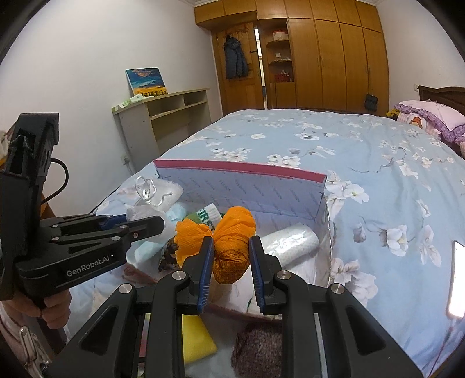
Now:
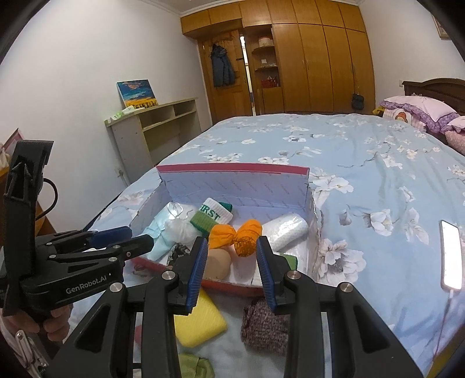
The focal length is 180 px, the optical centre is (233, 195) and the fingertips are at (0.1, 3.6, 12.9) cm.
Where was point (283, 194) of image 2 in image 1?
[293, 201]
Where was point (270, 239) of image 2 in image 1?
[274, 251]
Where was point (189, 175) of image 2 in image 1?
[189, 172]
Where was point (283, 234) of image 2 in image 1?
[290, 249]
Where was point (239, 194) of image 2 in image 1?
[244, 198]
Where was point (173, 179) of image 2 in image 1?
[172, 176]
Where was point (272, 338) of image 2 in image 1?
[264, 371]
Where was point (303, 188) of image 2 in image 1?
[316, 197]
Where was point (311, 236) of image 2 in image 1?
[321, 254]
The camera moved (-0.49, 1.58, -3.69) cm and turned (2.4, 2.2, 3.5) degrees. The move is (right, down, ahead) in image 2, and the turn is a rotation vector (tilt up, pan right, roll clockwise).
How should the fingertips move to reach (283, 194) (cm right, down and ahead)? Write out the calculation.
Match in image 1: (293, 201)
Lens distortion: small
Corrected for the turn = (293, 201) rotated by (-2.4, -2.2, -3.5) degrees = (286, 205)
Parallax in y = 205 - 194 = 11 px
Pixels from centre = 205 - 195 = 10 px
Depth = (focal length × move down - pixels from centre × move ahead) / parallax = (180 × 1.58 - 10 × (-3.69)) / 11 = (284.4 - (-36.9)) / 11 = 321.3 / 11 = 29.2 cm
Right of the camera ≈ 8.5 cm
Down from the camera ≈ -0.2 cm
Offset = (right, down, depth) - fingertips = (8.5, -0.2, 29.2) - (0.1, 3.6, 12.9) = (8.4, -3.8, 16.3) cm
Is that point where the fingertips would close? no
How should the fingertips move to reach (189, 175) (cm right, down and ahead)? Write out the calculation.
Match in image 1: (189, 172)
Lens distortion: small
Corrected for the turn = (189, 172) rotated by (-2.4, -2.2, -3.5) degrees = (181, 182)
Parallax in x = 181 - 189 = -8 px, too small to triangulate
Depth ≈ 31.4 cm
Right of the camera ≈ -7.7 cm
Down from the camera ≈ -3.7 cm
Offset = (right, down, depth) - fingertips = (-7.7, -3.7, 31.4) - (0.1, 3.6, 12.9) = (-7.8, -7.3, 18.5) cm
Is that point where the fingertips would close? no
